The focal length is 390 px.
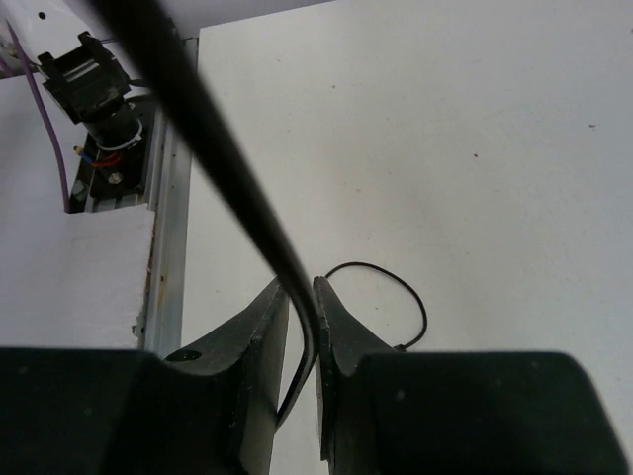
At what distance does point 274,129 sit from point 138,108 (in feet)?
0.721

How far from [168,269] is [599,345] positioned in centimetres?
41.7

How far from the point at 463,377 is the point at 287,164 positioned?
0.466 meters

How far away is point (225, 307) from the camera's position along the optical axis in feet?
1.271

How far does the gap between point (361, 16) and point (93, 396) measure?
29.24 inches

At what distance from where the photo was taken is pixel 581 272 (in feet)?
1.177

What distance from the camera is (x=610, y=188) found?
40.4cm

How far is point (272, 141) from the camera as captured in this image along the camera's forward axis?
511mm

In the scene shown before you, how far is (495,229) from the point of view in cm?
39.6

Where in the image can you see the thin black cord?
(227, 168)

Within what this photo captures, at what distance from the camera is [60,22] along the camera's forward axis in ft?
1.305

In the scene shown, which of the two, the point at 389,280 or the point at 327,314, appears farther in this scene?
the point at 389,280

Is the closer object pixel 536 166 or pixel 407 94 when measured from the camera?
pixel 536 166

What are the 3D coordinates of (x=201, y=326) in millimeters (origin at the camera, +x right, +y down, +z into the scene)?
(-113, 81, 379)

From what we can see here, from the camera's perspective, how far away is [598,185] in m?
0.408

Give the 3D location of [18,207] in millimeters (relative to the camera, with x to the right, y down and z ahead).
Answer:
(-396, -48, 507)

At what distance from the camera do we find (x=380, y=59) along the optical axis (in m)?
0.578

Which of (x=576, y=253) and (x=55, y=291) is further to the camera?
(x=55, y=291)
